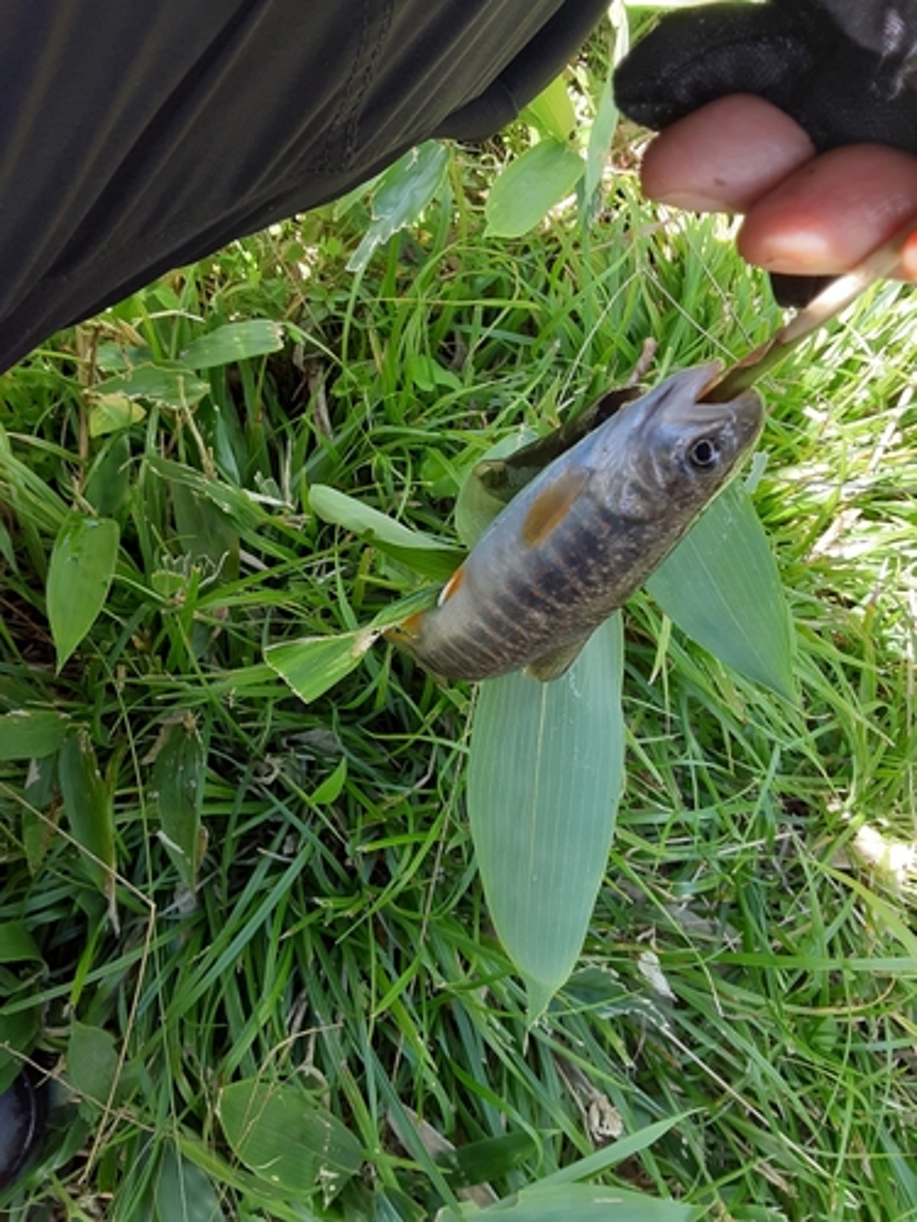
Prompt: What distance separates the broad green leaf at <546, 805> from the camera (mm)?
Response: Estimated at 477 millimetres.

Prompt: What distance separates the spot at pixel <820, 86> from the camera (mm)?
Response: Estimated at 452 millimetres.

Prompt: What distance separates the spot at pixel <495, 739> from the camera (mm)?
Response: Estimated at 484 millimetres.

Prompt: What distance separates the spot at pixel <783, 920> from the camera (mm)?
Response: Estimated at 636 millimetres.

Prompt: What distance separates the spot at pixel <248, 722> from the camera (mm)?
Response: Estimated at 565 millimetres.

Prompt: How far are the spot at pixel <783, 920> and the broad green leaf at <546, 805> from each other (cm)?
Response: 20.8 centimetres

